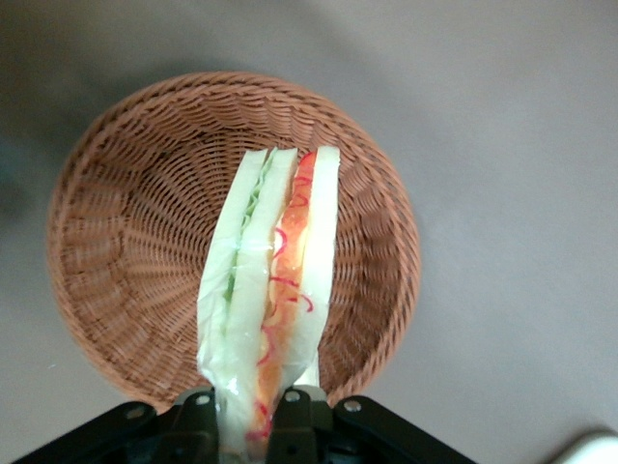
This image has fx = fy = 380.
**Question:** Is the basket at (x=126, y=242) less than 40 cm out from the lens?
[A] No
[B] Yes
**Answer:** [B] Yes

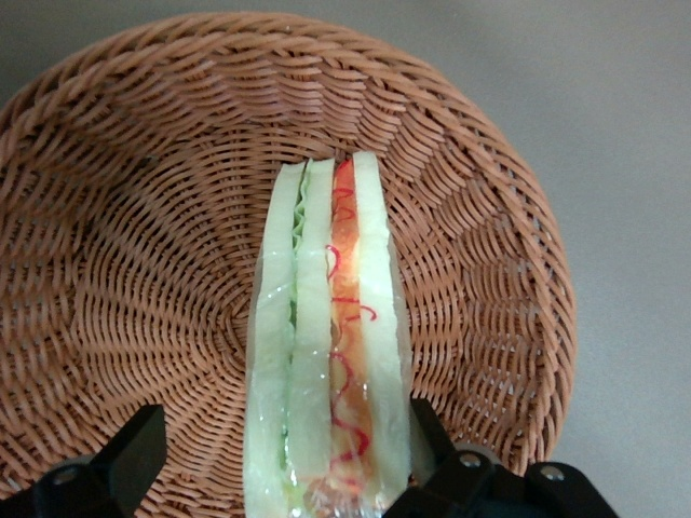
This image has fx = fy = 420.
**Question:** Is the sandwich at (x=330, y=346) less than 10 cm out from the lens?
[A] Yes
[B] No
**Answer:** [B] No

